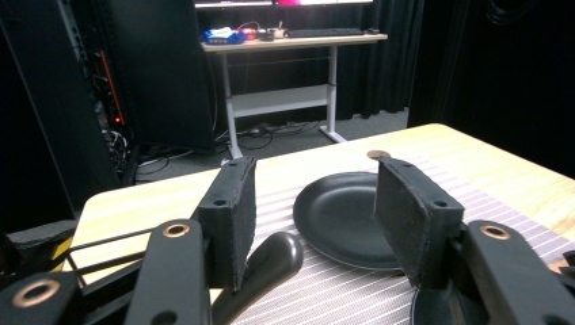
| measured depth of the black utensil handle seen at (267,260) | 10.9 cm. |
| the point at (156,248) depth | 6.2 cm. |
| the point at (244,149) depth | 205.6 cm. |
| more remote of the point at (15,85) and the point at (437,299) | The point at (15,85). |
| the point at (45,221) z-depth | 118.4 cm. |
